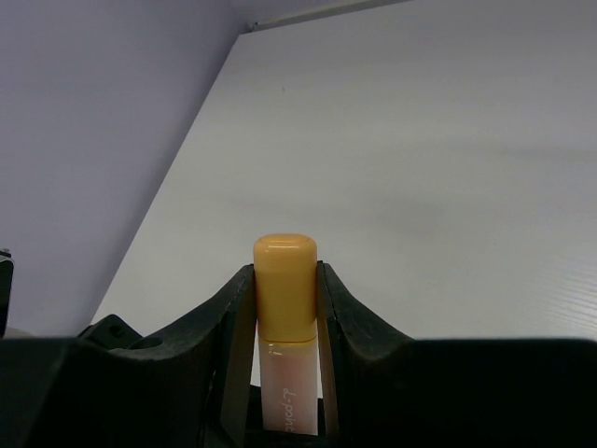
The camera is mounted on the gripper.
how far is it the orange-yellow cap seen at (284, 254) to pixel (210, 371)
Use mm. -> 67 millimeters
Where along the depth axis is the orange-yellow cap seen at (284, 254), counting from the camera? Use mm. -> 134 millimeters
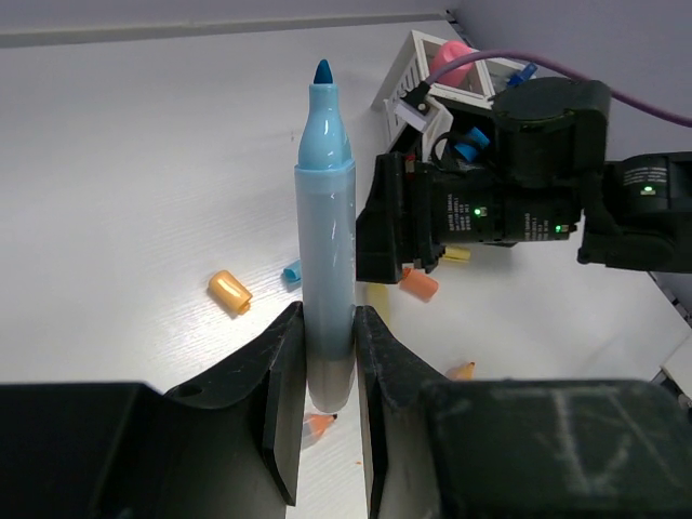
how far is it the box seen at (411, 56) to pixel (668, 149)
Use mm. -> 455 millimeters
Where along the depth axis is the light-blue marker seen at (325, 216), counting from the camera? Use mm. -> 116 millimeters
